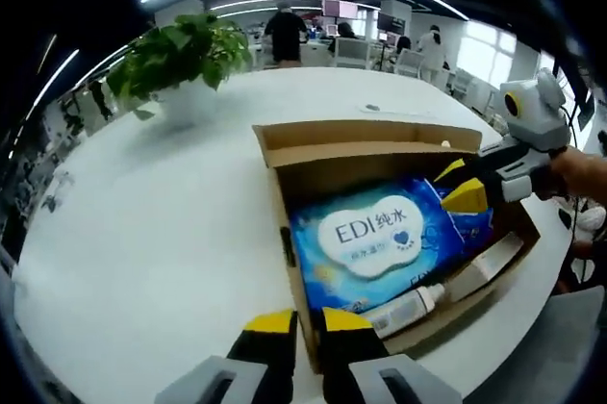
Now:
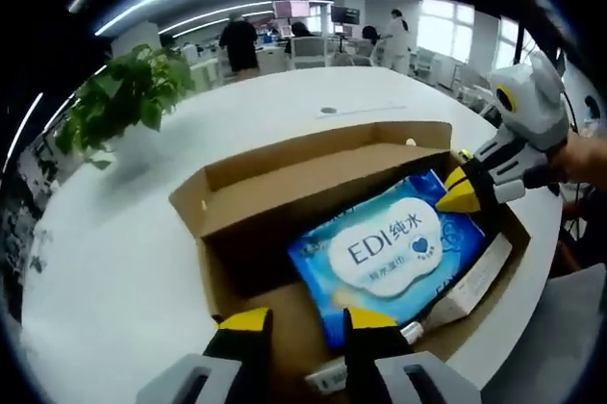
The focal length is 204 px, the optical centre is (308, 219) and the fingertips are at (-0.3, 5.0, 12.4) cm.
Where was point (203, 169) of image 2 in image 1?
[263, 128]
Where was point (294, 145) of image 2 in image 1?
[346, 126]
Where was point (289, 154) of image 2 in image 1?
[339, 132]
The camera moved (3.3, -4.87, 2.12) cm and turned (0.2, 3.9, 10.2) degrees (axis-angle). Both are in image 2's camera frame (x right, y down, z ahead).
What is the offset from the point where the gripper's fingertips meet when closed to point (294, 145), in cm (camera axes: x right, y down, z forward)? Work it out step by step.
Match in image 1: (346, 126)
Lens distortion: too large to triangulate
Estimated depth ~ 29.0 cm
Right of the camera ~ -2.1 cm
Down from the camera ~ -11.1 cm
From the fingertips = (right, down, depth) - fingertips = (-2.1, -11.1, 29.0) - (-0.3, 5.0, 12.4) = (-1.8, -16.1, 16.6) cm
If I closed now, would that point be between the fingertips? no
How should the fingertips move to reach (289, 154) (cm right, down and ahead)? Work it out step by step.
Match in image 1: (339, 132)
Lens distortion: too large to triangulate
Estimated depth ~ 29.1 cm
Right of the camera ~ -2.9 cm
Down from the camera ~ -9.7 cm
From the fingertips = (right, down, depth) - fingertips = (-2.9, -9.7, 29.1) - (-0.3, 5.0, 12.4) = (-2.6, -14.7, 16.7) cm
If I closed now, would that point be between the fingertips? no
